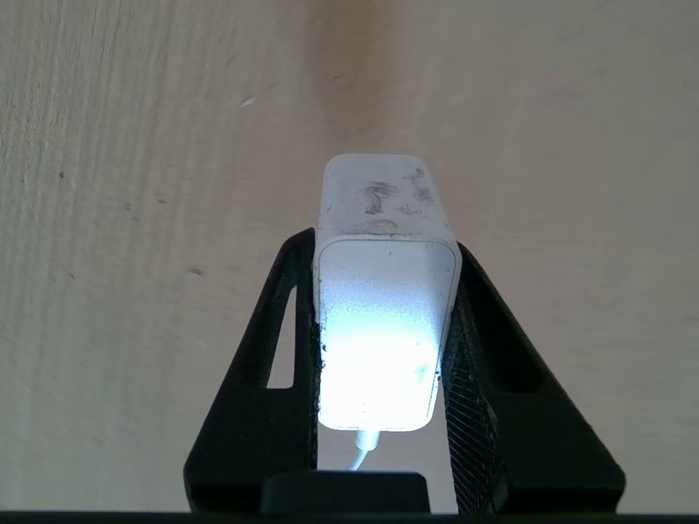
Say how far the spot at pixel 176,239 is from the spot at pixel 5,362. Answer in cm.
It comes to 8 centimeters.
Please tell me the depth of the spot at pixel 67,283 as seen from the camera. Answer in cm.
17 centimeters from the camera.
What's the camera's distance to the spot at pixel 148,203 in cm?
I'd estimate 17 centimeters.
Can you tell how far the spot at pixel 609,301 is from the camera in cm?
I'd estimate 19 centimeters.
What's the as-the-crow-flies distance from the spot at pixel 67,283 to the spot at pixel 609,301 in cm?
The distance is about 21 centimeters.
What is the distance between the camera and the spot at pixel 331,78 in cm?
Looks like 17 centimeters.
